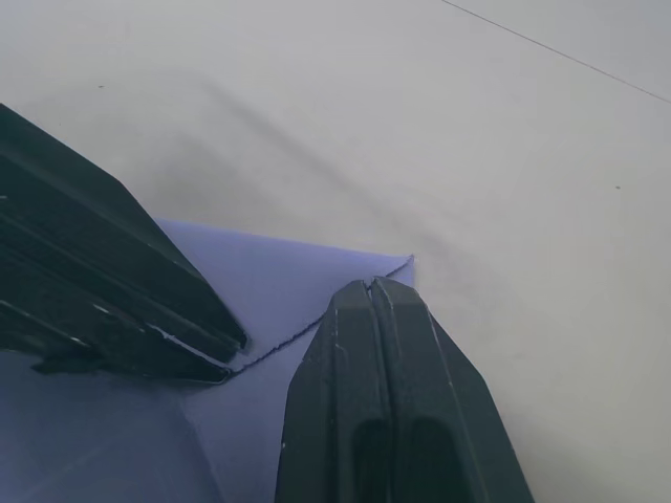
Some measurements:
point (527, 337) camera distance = 96 millimetres
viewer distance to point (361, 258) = 108 millimetres
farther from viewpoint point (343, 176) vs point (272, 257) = Point (343, 176)
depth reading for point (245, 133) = 136 millimetres
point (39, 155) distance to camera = 68 millimetres
